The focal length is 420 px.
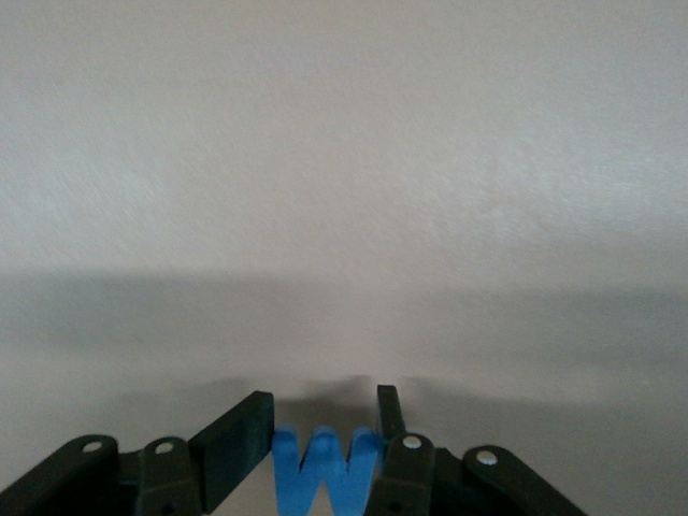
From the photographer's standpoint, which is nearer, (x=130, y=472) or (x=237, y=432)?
(x=130, y=472)

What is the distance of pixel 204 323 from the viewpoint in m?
0.178

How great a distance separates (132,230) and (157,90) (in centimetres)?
6.0

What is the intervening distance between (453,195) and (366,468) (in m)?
0.112

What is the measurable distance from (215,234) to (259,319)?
1.60 inches

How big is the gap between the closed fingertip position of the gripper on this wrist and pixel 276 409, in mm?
25

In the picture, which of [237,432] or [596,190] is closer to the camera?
[237,432]

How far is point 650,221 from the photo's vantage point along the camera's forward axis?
0.179 m

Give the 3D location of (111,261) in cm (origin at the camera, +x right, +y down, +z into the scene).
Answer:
(-10.1, 0.0, 17.7)

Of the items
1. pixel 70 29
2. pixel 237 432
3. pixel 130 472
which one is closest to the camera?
pixel 130 472

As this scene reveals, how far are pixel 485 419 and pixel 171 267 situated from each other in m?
0.150

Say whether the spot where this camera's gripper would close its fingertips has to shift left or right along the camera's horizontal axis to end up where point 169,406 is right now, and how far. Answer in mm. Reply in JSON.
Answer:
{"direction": "left", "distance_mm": 66}

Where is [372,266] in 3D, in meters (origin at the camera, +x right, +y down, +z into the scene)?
(0.011, 0.001, 0.178)

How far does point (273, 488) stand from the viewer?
0.589ft

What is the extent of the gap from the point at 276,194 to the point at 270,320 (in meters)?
0.054

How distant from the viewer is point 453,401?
0.179 metres

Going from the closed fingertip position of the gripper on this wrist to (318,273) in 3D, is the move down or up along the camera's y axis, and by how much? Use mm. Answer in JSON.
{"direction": "up", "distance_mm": 58}

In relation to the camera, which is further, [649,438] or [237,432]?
[649,438]

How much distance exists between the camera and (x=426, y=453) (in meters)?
0.113

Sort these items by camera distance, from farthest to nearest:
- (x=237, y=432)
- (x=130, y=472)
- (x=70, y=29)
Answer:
(x=70, y=29) > (x=237, y=432) > (x=130, y=472)

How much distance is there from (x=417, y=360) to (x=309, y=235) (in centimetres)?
7.1

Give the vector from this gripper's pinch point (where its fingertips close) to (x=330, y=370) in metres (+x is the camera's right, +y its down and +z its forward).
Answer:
(0.003, -0.016, 0.014)

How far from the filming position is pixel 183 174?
17.6cm

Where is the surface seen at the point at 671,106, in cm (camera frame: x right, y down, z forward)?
(14.0, -6.7, 17.9)

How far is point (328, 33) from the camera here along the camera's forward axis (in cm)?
17.6

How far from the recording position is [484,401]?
0.180 meters

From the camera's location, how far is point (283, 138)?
0.581ft
